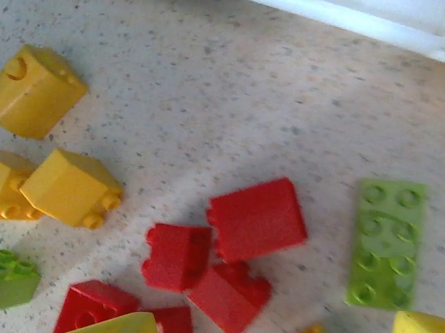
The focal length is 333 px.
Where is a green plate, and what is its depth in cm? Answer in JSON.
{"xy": [385, 241], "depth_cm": 16.0}
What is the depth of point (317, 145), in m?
0.179
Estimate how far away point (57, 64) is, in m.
0.192
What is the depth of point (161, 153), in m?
0.195
